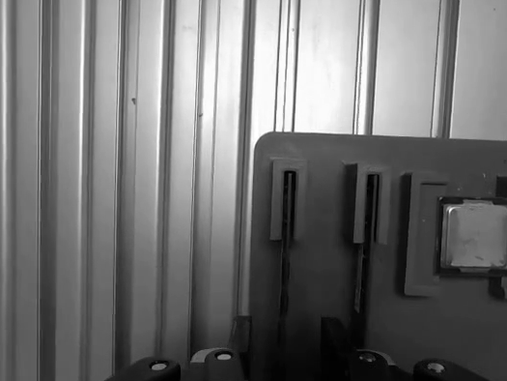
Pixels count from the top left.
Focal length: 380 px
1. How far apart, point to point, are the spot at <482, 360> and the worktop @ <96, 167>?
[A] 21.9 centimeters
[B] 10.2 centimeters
A
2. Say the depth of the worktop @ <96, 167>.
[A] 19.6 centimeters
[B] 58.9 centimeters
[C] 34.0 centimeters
A
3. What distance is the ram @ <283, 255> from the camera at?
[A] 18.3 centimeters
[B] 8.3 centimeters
A
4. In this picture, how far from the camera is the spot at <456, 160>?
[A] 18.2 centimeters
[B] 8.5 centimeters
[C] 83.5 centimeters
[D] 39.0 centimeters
A
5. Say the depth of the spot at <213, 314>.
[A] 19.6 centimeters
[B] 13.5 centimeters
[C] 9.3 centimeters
A
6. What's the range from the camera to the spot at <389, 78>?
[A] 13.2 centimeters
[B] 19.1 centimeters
B
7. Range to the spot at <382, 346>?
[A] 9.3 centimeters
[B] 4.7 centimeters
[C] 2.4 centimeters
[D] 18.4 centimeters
D
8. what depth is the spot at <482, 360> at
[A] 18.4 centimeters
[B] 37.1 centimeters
A
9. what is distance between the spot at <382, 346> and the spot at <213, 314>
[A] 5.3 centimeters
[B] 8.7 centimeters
B
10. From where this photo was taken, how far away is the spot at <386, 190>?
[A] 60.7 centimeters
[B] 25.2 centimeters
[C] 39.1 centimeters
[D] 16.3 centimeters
D
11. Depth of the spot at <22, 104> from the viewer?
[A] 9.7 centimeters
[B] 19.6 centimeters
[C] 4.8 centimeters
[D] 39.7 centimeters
B
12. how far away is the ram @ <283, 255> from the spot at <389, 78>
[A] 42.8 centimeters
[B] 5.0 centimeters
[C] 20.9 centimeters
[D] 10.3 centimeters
D
